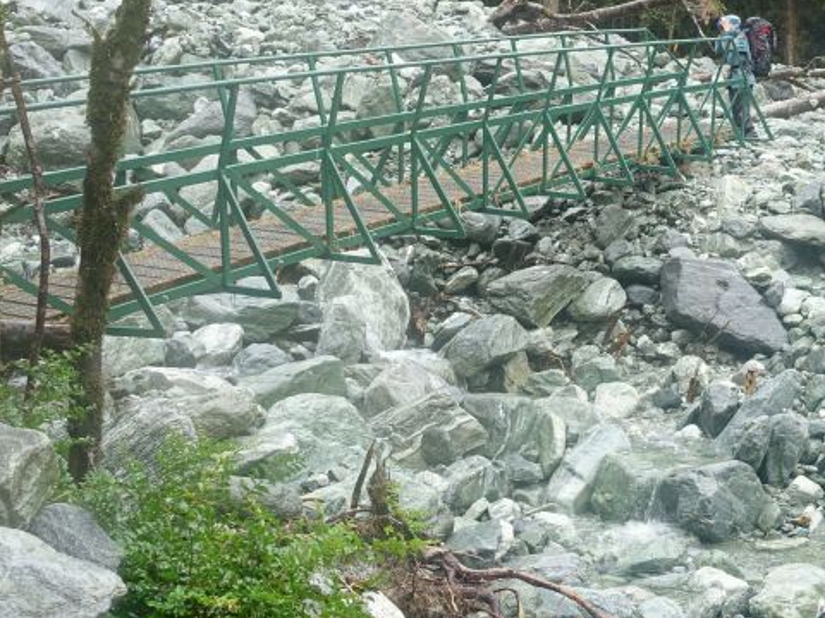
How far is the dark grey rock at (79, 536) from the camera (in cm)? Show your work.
Opposite edges: (29, 521), (121, 561)
Physical size ≈ 28.6 cm
Apparent size = √((121 − 29)² + (561 − 521)²) = 100 px
Focal length ≈ 1310 px
Distance = focal length × physical size / apparent size = 1310 × 28.6 / 100 = 374.7 cm
